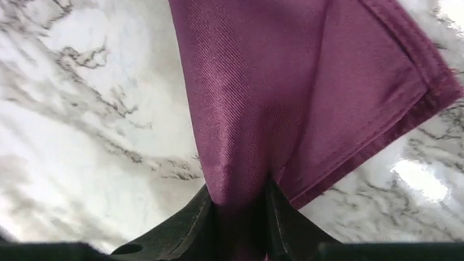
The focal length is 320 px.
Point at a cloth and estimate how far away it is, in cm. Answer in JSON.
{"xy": [310, 70], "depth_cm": 11.8}
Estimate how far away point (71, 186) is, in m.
0.20
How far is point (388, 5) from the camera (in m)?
0.11
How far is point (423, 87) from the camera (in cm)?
11.5
